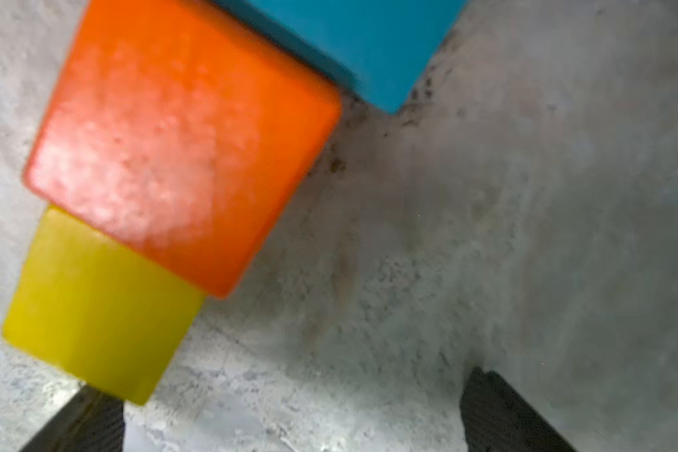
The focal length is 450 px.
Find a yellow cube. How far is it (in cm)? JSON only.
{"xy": [102, 311], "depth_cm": 7.3}
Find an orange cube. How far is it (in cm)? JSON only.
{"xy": [191, 121], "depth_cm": 5.5}
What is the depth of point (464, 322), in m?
0.093
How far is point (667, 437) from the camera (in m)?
0.099
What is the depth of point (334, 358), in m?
0.096
